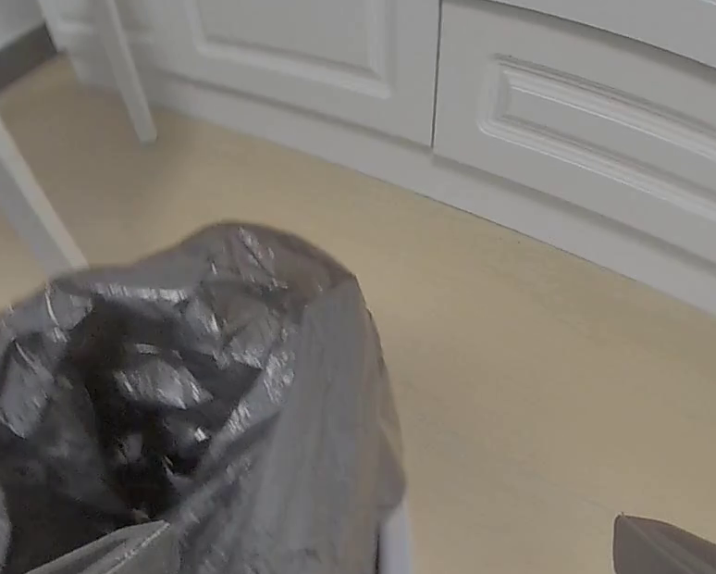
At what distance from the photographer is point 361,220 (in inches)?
22.64

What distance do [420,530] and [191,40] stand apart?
64.2 cm

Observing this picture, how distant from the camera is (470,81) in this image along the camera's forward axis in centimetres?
42.8

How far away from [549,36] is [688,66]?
0.114 meters

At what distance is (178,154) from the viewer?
684 mm

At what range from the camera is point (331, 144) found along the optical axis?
614 millimetres

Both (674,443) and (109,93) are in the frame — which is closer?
(674,443)

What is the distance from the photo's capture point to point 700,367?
424 mm

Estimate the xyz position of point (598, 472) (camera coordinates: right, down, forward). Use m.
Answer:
(0.210, 0.163, 0.375)

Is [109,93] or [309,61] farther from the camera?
[109,93]

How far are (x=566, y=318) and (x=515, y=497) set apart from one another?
0.646ft

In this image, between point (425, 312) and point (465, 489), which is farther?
point (425, 312)

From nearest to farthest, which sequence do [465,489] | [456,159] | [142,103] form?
[465,489] → [456,159] → [142,103]

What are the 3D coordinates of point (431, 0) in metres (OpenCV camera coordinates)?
(0.063, -0.256, 0.388)

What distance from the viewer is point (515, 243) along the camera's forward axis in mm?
539

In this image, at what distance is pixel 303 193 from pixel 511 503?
0.434 meters

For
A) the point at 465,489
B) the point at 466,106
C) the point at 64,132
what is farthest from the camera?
the point at 64,132

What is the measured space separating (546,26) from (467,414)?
0.341 meters

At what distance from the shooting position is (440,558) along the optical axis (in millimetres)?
347

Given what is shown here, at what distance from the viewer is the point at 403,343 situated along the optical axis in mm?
470

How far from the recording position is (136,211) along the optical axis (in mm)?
611

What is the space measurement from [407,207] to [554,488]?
35.8 centimetres

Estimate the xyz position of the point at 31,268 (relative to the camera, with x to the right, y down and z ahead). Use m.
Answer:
(-0.428, -0.024, 0.562)
